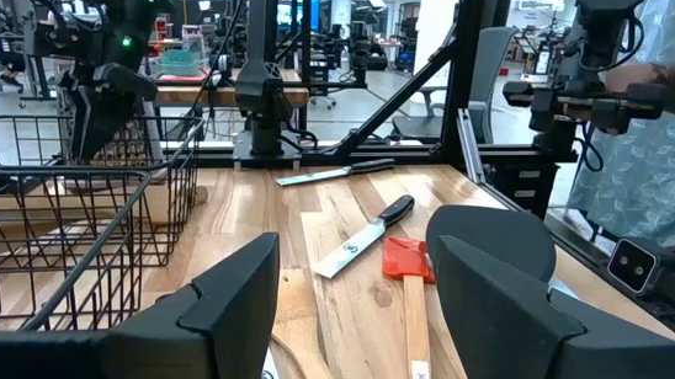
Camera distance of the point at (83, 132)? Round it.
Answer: That's 17 inches.
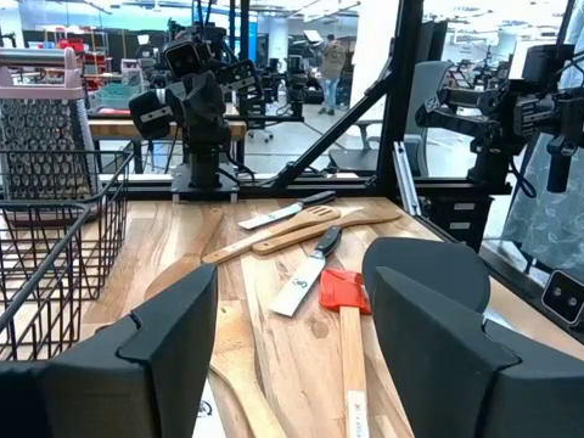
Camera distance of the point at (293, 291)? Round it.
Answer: That's 18 inches.
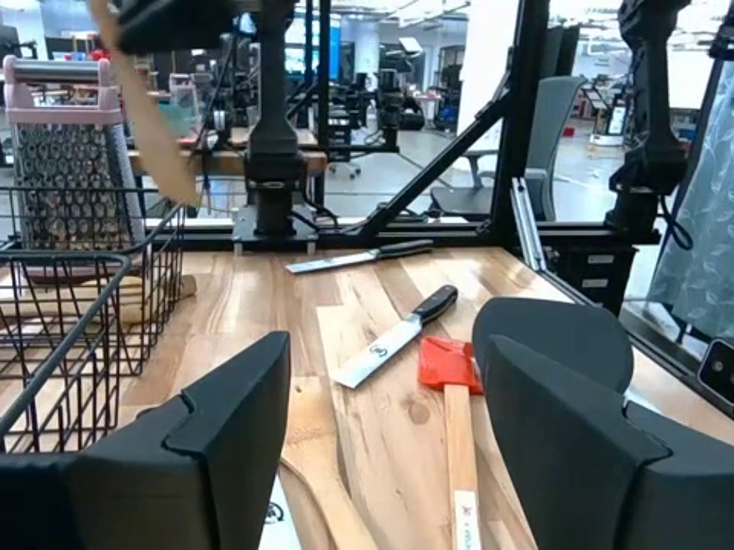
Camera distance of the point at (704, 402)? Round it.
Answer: That's 17 inches.
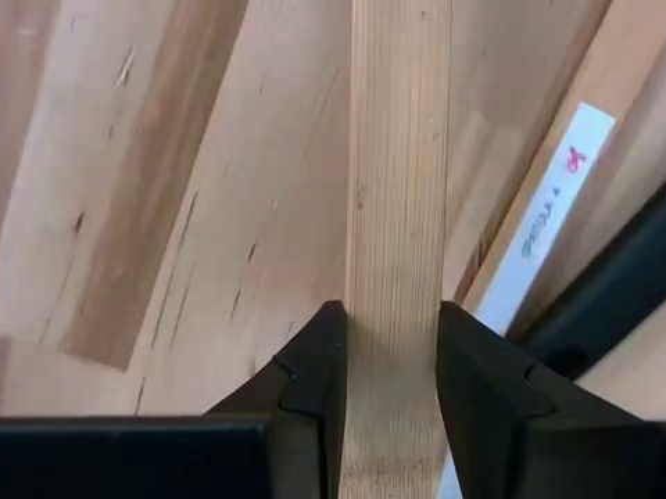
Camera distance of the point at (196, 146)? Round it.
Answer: That's 5 inches.
